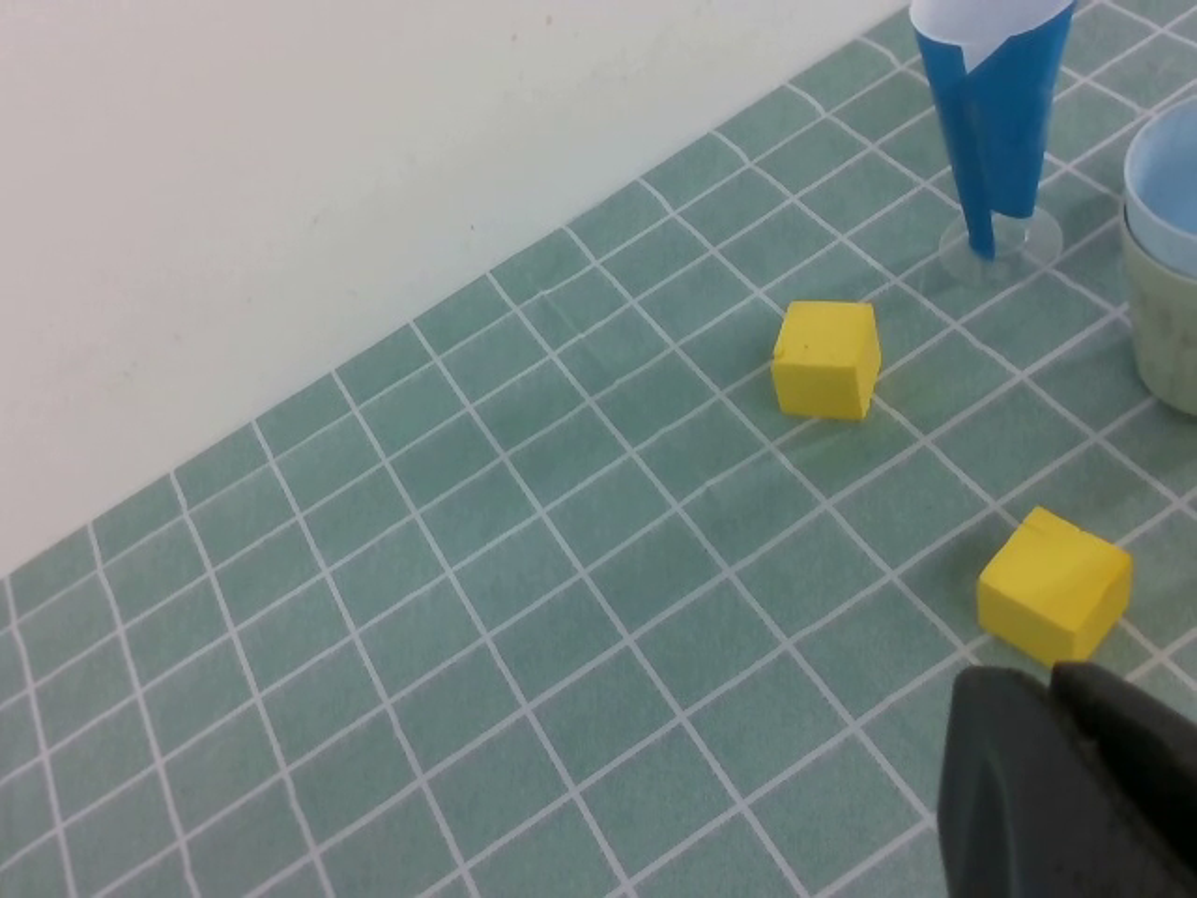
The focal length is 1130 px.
If the light blue cup gets towed away from the middle of the image, which side goes last, right or left?
=> Left
Seen through the back of a slide of this image, which side holds the light blue cup, left or right?
=> Left
